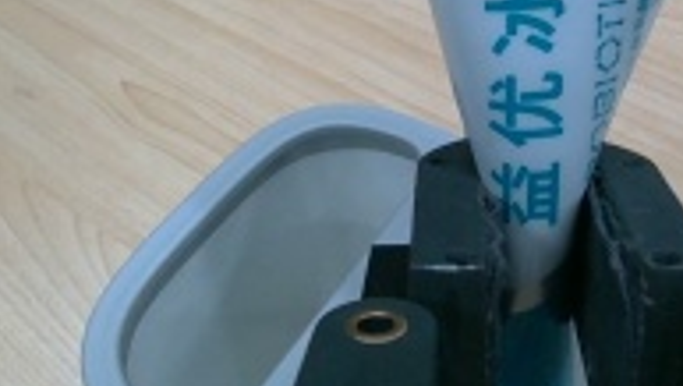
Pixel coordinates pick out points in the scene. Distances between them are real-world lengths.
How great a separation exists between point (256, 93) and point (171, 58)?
0.144ft

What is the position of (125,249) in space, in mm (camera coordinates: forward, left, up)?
(282, 73, -19)

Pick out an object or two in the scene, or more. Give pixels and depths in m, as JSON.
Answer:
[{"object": "grey holder", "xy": [245, 246], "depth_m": 0.166}]

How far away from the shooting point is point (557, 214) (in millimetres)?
87

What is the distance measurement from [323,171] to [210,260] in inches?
1.18

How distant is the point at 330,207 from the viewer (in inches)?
6.93

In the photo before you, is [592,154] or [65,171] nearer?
[592,154]

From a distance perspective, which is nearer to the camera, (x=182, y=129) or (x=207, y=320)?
(x=207, y=320)

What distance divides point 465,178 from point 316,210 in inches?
3.40

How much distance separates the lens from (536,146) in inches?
3.24

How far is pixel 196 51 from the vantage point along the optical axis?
0.337 m

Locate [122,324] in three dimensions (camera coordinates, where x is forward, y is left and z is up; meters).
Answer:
(0.136, 0.036, -0.022)

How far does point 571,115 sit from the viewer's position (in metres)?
0.079

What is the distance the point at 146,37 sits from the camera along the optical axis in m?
0.345

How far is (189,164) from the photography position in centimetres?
30.1

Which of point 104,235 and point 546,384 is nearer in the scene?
point 546,384

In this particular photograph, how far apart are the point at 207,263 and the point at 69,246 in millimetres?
145

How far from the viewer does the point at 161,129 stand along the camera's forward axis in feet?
1.027
